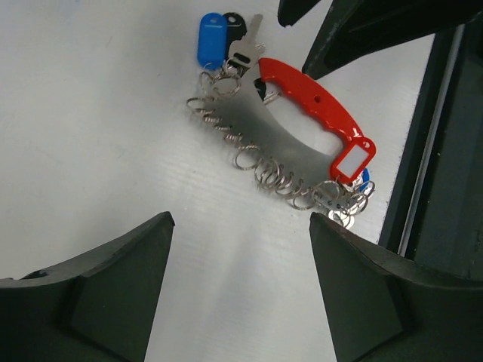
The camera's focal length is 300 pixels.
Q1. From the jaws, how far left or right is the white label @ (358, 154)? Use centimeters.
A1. 9.7 cm right

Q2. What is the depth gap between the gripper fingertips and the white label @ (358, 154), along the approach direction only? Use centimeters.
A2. around 9.5 cm

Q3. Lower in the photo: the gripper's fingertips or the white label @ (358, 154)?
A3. the gripper's fingertips

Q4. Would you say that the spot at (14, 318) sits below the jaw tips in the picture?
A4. yes

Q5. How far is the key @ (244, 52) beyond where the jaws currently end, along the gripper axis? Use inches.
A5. around 6.2 in

